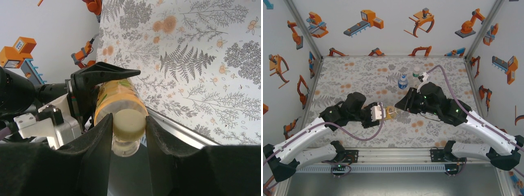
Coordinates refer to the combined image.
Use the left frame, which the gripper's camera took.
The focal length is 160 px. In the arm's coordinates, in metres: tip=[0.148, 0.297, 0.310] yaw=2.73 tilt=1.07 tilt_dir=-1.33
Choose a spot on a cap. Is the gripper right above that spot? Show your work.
Cap: at (129, 123)
Where the gripper would land: (129, 118)
Offset right in the image ≈ 0.007 m
Offset up in the image ≈ -0.003 m
Image right, in the arm's axes = (cos(yaw), sin(yaw)) = (cos(2.73), sin(2.73)) = (-0.916, 0.400)
Image up, in the arm's axes = (-sin(yaw), cos(yaw)) = (-0.400, -0.916)
Move = offset right × image right + offset up × image up = 0.007 × (-0.916, 0.400) + (-0.003) × (-0.400, -0.916) = (-0.005, 0.006) m
Goal = tip + move = (0.148, 0.297) + (-0.005, 0.006) = (0.143, 0.303) m
Distance to move = √((-0.005)² + 0.006²) = 0.008 m
Lined up (within 0.02 m)? 0.008 < 0.02, so yes
